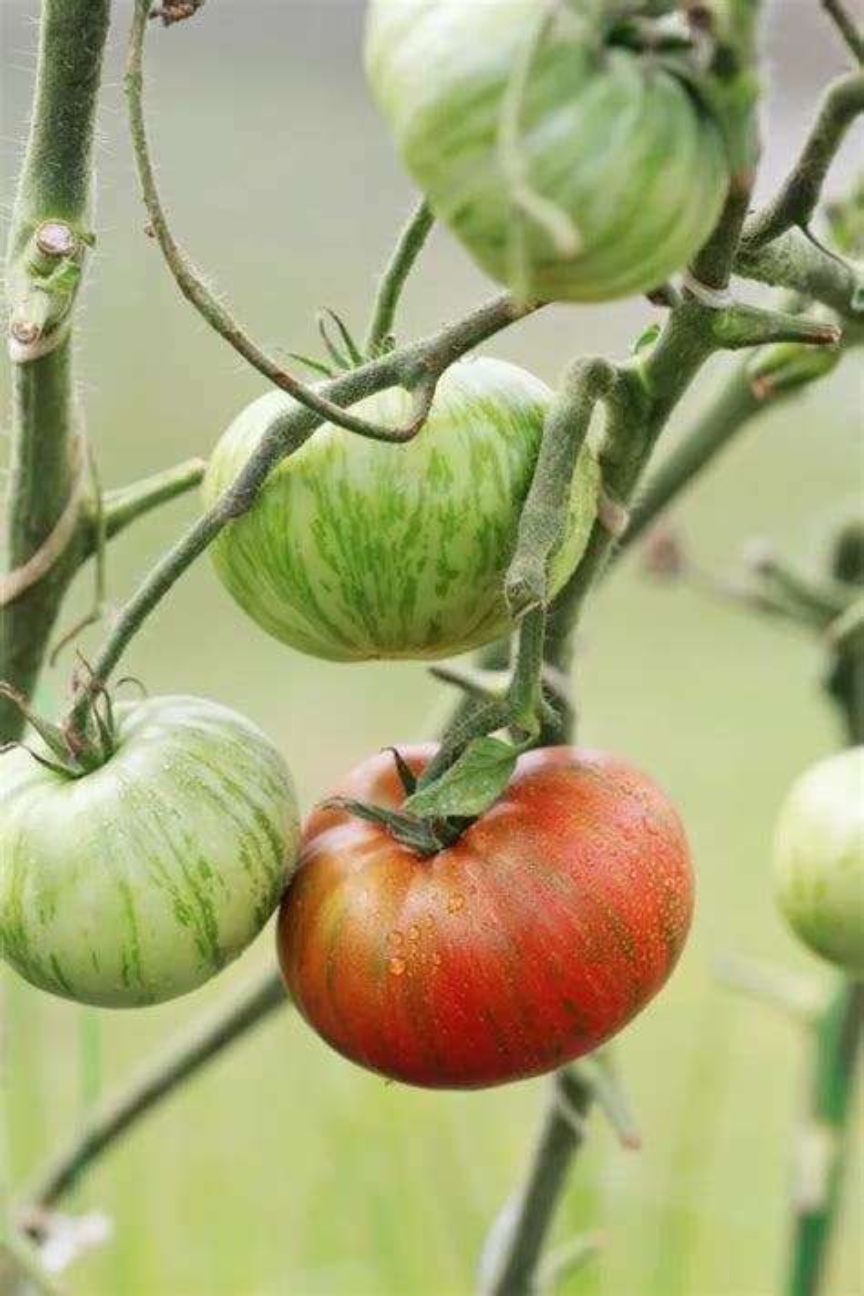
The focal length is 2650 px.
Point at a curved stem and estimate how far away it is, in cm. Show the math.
Pixel: (274, 456)
Opposite edges: (70, 715), (507, 296)
Size in pixels = sqrt((507 - 70)^2 + (715 - 296)^2) = 605 px
Physical size: about 10.4 cm
Depth = focal length * physical size / size in pixels = 2650 * 10.4 / 605 = 45.6 cm
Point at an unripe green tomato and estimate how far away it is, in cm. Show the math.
Pixel: (394, 522)
Opposite edges: (226, 587), (587, 452)
Size in pixels = sqrt((587 - 226)^2 + (587 - 452)^2) = 385 px
Physical size: about 6.9 cm
Depth = focal length * physical size / size in pixels = 2650 * 6.9 / 385 = 47.5 cm
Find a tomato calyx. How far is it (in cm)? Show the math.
Pixel: (405, 826)
Opposite edges: (325, 801), (456, 841)
Size in pixels = sqrt((456 - 325)^2 + (841 - 801)^2) = 137 px
Physical size: about 2.5 cm
Depth = focal length * physical size / size in pixels = 2650 * 2.5 / 137 = 48.4 cm
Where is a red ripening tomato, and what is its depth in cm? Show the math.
Pixel: (489, 921)
Opposite edges: (288, 983), (689, 863)
Size in pixels = sqrt((689 - 288)^2 + (983 - 863)^2) = 419 px
Physical size: about 7.5 cm
Depth = focal length * physical size / size in pixels = 2650 * 7.5 / 419 = 47.4 cm
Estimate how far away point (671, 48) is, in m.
0.39
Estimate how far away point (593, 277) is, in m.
0.39
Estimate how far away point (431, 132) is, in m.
0.38
